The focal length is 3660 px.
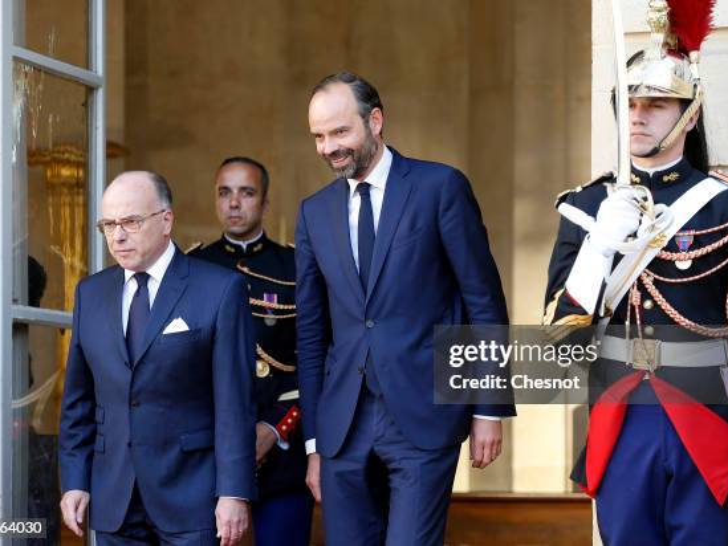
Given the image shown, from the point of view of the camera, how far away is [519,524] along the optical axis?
19.8 metres

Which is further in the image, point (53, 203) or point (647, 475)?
point (53, 203)

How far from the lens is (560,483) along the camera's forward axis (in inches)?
826

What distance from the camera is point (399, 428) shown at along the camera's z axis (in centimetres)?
1038

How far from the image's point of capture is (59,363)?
516 inches

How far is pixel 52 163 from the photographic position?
13.2 metres

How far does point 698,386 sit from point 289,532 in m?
4.24

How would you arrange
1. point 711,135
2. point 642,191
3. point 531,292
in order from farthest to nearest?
1. point 531,292
2. point 711,135
3. point 642,191

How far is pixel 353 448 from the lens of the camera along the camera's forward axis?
34.5 feet

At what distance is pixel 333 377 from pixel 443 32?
11852 millimetres

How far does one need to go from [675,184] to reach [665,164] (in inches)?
2.3

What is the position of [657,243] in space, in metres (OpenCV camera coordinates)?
(0.74, -0.08, 9.29)

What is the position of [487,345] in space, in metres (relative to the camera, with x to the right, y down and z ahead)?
(0.35, 0.21, 10.50)

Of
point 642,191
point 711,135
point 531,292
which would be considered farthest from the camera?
point 531,292

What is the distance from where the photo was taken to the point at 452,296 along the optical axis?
10711 millimetres

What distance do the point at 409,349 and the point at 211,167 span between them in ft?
38.5

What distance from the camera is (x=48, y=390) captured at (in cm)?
1299

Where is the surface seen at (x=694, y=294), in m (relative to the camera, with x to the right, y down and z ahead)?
(0.85, 0.06, 9.40)

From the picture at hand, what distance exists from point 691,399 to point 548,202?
1237 cm

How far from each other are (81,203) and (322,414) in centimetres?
297

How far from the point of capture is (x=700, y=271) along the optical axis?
9.41 meters

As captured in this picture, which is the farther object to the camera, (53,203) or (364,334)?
(53,203)

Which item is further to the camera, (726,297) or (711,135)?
(711,135)
